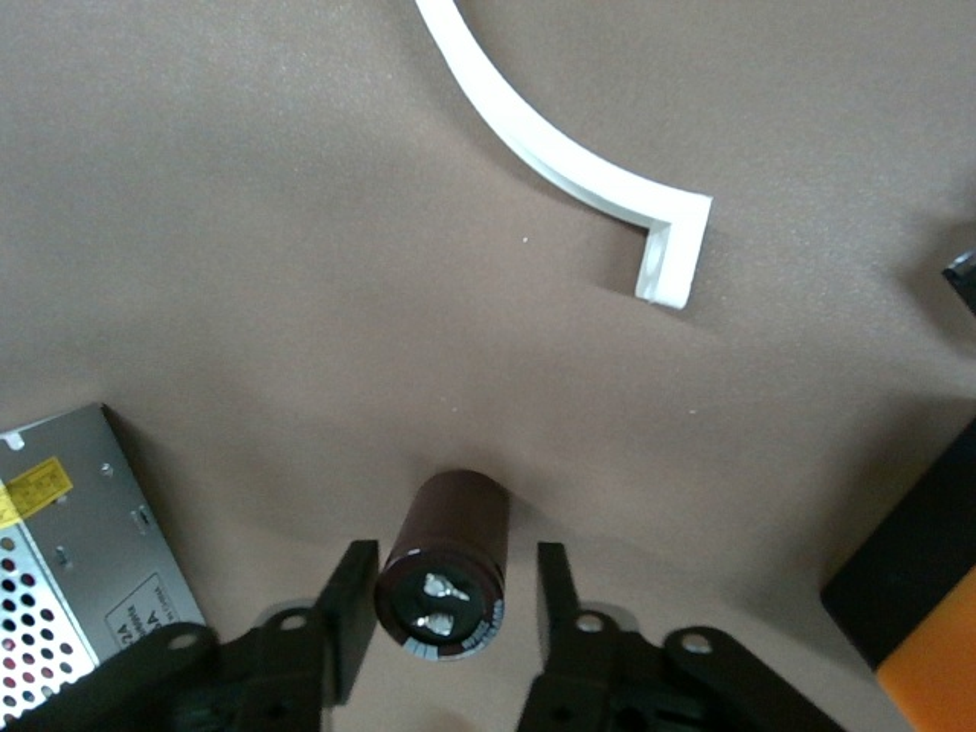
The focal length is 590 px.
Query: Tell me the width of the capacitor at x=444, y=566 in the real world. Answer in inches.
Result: About 1.1 inches across.
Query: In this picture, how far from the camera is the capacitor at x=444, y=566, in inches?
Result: Looks like 5.1 inches.
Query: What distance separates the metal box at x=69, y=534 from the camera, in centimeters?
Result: About 15.4 centimeters.
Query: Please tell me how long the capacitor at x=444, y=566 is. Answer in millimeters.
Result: About 51 millimeters, I think.
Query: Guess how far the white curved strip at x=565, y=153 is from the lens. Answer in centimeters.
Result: 12.9 centimeters.
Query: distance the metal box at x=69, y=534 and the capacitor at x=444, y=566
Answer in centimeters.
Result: It's about 10.4 centimeters.
